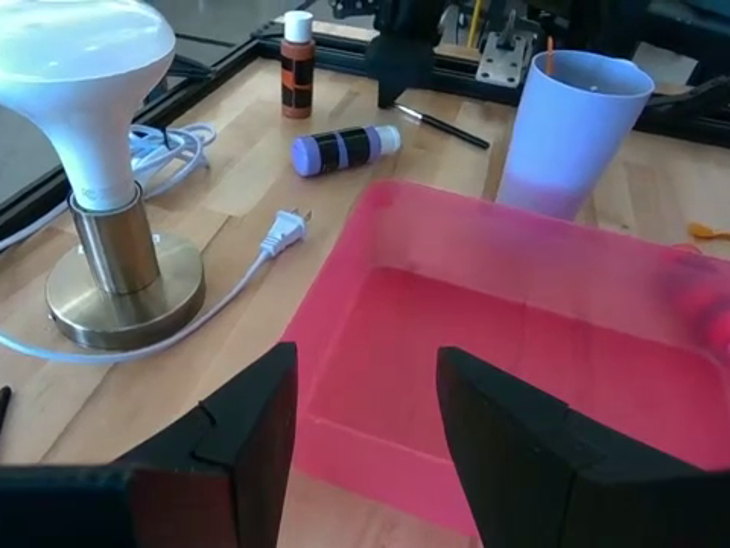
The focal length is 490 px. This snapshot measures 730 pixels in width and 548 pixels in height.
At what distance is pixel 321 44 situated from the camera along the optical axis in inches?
25.72

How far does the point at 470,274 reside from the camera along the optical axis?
35.0 cm

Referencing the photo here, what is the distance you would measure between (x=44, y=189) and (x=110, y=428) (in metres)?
0.219

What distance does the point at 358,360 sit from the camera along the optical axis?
11.82 inches

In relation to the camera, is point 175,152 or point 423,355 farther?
point 175,152

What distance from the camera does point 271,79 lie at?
1.924 feet

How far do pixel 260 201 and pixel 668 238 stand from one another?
1.123 ft

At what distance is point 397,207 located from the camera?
33.3 centimetres

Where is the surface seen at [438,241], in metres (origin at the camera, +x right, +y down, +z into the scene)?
(0.049, -0.022, 0.341)

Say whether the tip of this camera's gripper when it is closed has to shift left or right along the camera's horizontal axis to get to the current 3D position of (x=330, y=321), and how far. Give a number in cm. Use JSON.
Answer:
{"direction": "left", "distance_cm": 2.2}

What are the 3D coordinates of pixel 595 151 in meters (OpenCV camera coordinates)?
(0.157, -0.084, 0.352)

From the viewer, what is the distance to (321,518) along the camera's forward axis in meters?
0.231

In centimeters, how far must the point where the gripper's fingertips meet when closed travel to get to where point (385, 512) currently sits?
15.8

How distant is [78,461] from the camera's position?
23.2 cm

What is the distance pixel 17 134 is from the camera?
6.603 ft

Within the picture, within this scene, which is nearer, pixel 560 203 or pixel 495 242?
pixel 495 242

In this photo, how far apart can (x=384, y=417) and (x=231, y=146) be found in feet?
1.023

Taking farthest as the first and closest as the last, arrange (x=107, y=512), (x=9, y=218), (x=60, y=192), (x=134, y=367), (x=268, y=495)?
(x=60, y=192)
(x=9, y=218)
(x=134, y=367)
(x=268, y=495)
(x=107, y=512)

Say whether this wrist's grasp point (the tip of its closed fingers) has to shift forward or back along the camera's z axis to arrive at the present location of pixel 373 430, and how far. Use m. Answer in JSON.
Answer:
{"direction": "forward", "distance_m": 0.157}

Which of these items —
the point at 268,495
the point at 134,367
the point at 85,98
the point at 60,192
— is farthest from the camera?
the point at 60,192

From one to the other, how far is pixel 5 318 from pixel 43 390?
0.067 meters

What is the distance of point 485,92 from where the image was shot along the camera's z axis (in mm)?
596

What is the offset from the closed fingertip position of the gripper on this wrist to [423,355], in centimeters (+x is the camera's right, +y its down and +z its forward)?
(3.5, 3.0, 19.9)

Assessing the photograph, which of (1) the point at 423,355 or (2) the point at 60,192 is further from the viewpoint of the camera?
(2) the point at 60,192

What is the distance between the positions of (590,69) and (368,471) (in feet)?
1.054

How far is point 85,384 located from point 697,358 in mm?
376

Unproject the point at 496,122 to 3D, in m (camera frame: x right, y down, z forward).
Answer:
(0.144, -0.168, 0.561)
